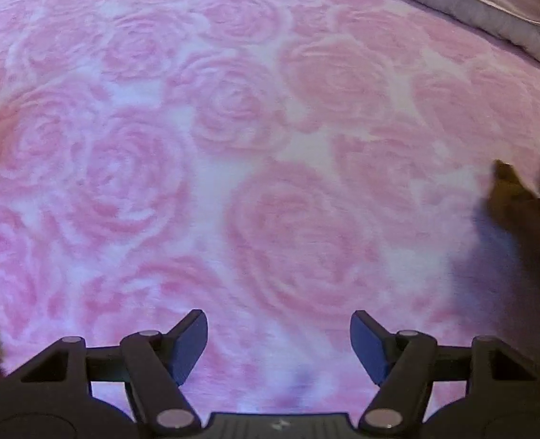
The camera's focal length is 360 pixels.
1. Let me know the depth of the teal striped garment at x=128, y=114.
Not in frame.
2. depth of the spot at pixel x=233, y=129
29.7 cm.
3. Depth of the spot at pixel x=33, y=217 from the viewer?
22.8 cm.
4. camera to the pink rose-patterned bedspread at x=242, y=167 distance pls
28.0 cm.
